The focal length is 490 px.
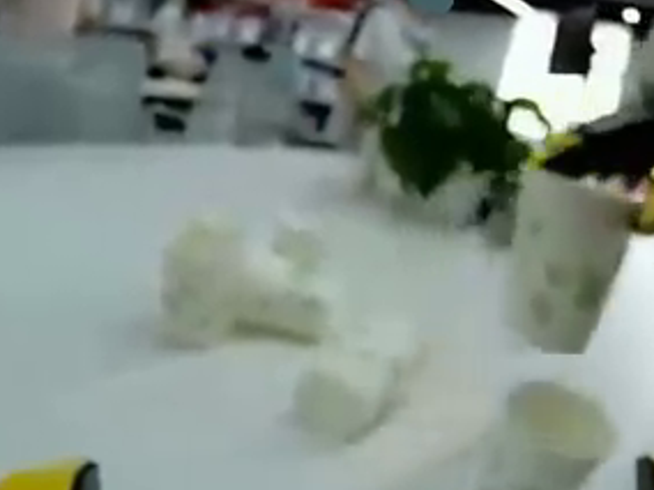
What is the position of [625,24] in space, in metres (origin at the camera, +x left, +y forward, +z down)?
(-3.266, 4.322, -2.497)

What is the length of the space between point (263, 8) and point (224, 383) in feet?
18.004

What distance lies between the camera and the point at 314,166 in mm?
1233

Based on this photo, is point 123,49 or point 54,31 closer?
point 123,49

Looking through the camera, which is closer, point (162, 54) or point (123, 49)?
point (123, 49)

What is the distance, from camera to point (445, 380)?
41.0cm

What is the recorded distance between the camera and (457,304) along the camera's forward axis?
0.573 m

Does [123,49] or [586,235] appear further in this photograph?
[123,49]

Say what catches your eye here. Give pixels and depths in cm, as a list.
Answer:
- potted plant [445,134]: 80.1 cm

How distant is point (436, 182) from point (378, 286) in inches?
13.94

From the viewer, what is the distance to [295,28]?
527.1cm

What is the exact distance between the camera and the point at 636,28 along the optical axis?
426.3cm

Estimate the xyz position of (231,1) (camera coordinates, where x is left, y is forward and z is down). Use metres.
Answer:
(1.075, 4.846, -2.669)

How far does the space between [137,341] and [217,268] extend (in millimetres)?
95

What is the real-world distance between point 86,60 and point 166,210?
60.9cm

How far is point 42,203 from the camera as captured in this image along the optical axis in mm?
634

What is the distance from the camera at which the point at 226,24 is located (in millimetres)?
4886

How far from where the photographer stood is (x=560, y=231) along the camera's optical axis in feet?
0.695
